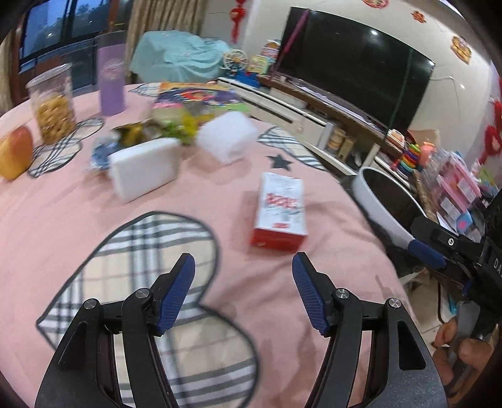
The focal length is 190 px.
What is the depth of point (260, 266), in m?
0.167
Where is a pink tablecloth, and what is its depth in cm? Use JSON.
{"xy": [219, 201], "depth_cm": 21.4}
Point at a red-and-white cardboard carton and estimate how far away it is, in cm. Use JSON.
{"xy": [280, 212], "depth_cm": 18.2}
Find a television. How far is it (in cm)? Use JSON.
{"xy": [354, 66], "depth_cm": 91.8}
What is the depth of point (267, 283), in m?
0.157
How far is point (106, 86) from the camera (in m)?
0.268
